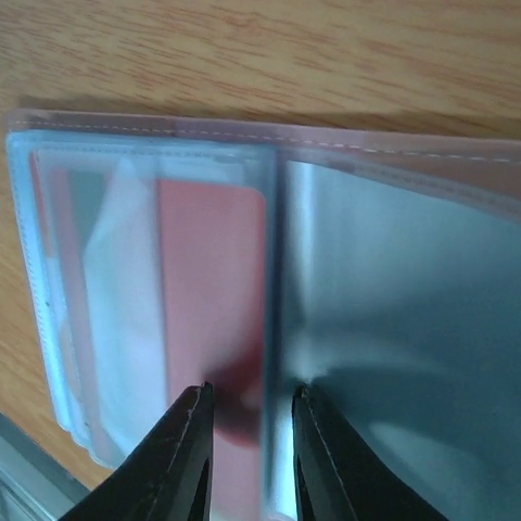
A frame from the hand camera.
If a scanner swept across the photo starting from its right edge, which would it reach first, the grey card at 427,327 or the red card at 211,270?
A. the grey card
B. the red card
A
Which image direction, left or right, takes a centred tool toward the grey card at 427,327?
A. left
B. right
B
